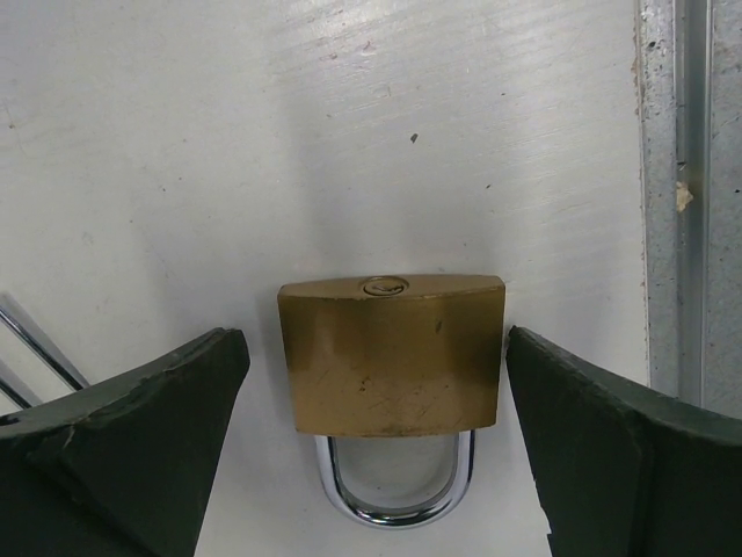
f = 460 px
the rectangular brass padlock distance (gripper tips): 16mm
